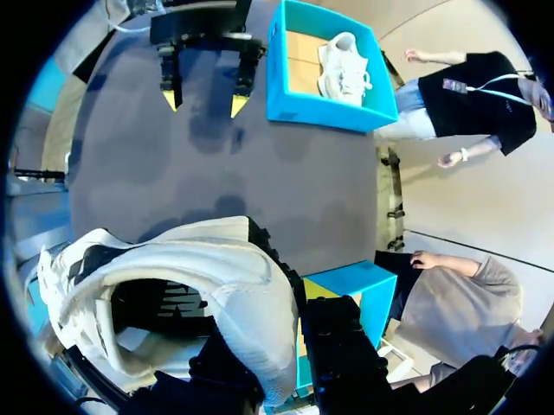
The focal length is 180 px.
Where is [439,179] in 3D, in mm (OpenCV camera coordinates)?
(1209, -268, 1082)

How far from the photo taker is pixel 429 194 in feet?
3.941

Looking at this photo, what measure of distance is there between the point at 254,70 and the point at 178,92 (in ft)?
0.367

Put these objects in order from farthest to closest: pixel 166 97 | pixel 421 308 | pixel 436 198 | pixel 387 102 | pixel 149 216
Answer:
pixel 436 198, pixel 421 308, pixel 387 102, pixel 149 216, pixel 166 97

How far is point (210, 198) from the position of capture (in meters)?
0.380

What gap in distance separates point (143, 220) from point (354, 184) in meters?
0.566

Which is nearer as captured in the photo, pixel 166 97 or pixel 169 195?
pixel 166 97

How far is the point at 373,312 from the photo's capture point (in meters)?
0.490

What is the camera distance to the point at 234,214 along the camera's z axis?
0.402 metres

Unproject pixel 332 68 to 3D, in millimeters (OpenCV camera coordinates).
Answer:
(116, -384, 364)

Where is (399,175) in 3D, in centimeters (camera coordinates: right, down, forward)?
(112.6, -38.4, 159.1)

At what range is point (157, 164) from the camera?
1.078 ft

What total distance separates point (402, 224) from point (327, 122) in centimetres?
157.8

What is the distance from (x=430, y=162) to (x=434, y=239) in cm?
65.3

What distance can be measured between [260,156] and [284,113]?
0.112 metres

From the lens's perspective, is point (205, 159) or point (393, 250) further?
point (393, 250)

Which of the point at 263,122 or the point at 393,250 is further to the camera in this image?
the point at 393,250

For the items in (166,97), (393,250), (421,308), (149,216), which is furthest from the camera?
(393,250)

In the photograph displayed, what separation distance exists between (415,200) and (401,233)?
1.332 feet

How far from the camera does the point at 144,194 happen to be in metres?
0.325

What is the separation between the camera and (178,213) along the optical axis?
14.18 inches

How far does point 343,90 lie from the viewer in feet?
1.219

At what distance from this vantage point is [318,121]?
407 millimetres
